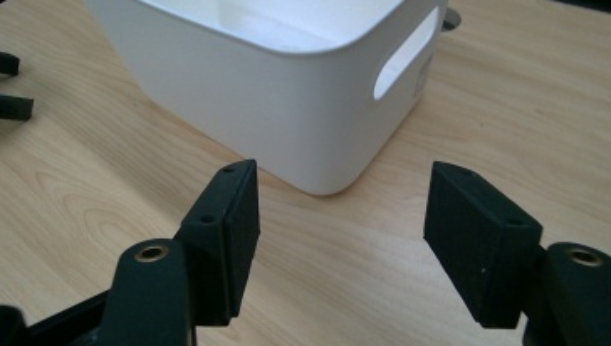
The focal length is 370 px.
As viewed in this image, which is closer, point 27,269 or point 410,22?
point 410,22

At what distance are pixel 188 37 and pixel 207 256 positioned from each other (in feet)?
0.546

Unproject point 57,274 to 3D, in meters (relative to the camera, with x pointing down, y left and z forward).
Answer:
(0.077, 0.188, 0.278)

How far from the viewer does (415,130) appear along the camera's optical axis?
32.0 centimetres

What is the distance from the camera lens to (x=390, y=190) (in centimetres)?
28.8

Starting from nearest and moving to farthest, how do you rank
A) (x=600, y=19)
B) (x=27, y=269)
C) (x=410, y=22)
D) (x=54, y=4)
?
1. (x=410, y=22)
2. (x=27, y=269)
3. (x=600, y=19)
4. (x=54, y=4)

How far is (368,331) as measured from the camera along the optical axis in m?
0.233

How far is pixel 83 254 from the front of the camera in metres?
0.286

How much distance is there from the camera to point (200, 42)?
0.662ft

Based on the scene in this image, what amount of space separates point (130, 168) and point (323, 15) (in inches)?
9.35

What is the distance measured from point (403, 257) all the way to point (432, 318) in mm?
43

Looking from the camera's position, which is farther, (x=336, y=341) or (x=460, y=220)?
(x=336, y=341)

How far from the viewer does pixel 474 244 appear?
0.262 feet

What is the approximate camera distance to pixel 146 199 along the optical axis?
0.308 meters

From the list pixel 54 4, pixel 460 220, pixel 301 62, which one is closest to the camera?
pixel 460 220

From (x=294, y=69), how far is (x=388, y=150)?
0.160 metres

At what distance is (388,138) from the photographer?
0.295m

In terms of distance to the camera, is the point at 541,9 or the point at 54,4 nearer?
the point at 541,9

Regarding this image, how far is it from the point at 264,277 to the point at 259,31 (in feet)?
0.908

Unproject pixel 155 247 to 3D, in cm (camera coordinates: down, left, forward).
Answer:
(1.4, 2.9, 7.0)

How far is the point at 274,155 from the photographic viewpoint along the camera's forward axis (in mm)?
264

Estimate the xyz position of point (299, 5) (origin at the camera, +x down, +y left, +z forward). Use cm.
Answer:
(-17.3, 0.6, 37.9)
